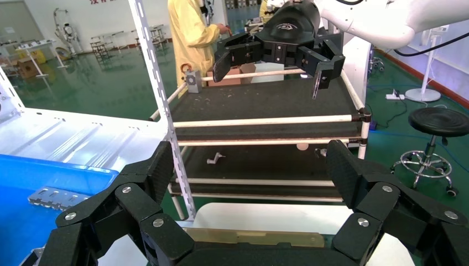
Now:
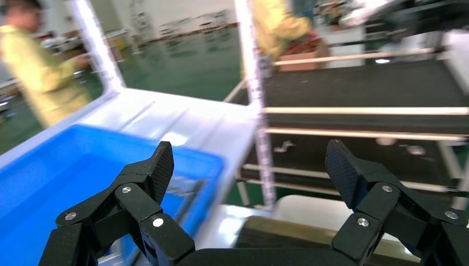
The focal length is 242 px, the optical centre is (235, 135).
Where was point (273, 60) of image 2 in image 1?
[201, 76]
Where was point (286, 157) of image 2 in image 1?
[216, 168]
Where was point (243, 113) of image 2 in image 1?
[153, 129]
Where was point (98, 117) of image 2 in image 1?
out of view
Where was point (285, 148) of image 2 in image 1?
[216, 160]
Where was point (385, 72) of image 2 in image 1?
[296, 86]
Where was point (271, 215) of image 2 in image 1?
[192, 224]
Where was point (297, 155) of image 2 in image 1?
[227, 166]
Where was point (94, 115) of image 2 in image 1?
out of view
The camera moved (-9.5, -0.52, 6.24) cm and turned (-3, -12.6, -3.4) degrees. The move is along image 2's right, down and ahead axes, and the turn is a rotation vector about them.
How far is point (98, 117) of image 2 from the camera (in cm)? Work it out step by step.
Same point in image 1: out of view, so can't triangulate
Depth ≈ 63.5 cm
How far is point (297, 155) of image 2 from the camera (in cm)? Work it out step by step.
Same point in image 1: (227, 166)
Lens distortion: small
Corrected for the turn = (227, 166) rotated by (3, 12.6, 3.4) degrees = (279, 155)
Parallax in x = 279 − 297 = -18 px
Pixels from centre = 279 − 235 = 44 px
Depth = (focal length × move right − pixels from centre × move ahead) ÷ parallax = (242 × (-9.5) − 44 × 6.24) ÷ (-18) = (-2299 − 274.56) ÷ (-18) = -2573.56 ÷ (-18) = 143.0 cm
